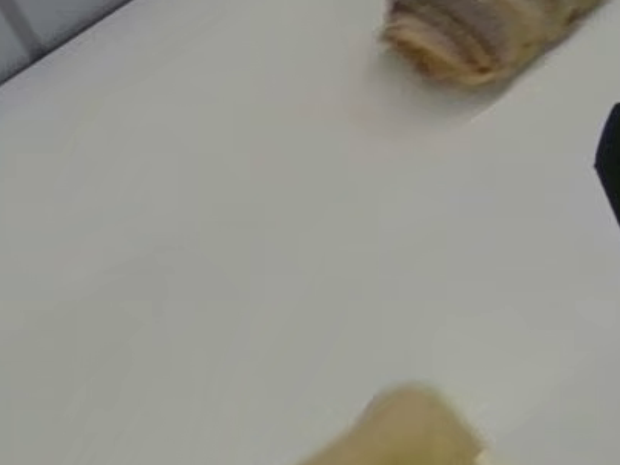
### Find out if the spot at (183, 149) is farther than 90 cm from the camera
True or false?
false

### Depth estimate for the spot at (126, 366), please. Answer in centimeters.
That's 44.9 cm.

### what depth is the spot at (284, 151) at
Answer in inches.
19.1 in, roughly.

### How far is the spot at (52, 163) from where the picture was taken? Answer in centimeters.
49.7 cm, roughly.

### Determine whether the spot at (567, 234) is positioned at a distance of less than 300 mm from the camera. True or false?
false

